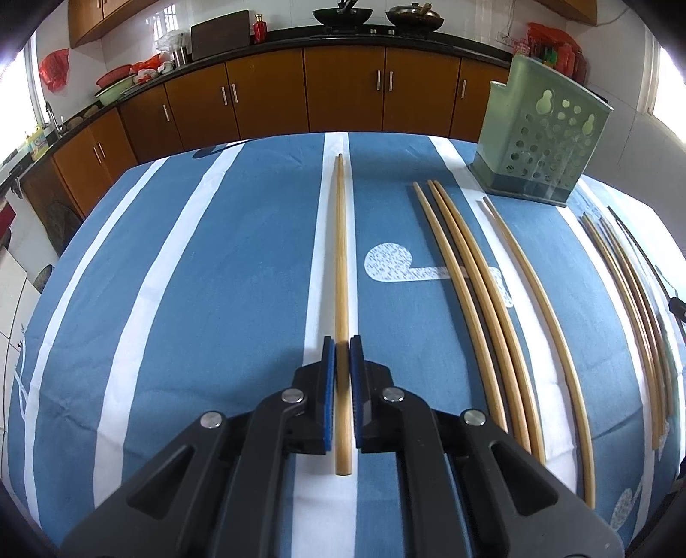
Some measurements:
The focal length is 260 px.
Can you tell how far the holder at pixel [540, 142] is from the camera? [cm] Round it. 17 centimeters
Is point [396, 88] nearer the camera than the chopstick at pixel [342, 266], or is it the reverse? The chopstick at pixel [342, 266]
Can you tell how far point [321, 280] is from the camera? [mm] 160 millimeters
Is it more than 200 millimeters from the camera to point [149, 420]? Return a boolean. False
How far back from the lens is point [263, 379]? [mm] 123 millimeters
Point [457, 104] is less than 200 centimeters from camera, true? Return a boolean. True
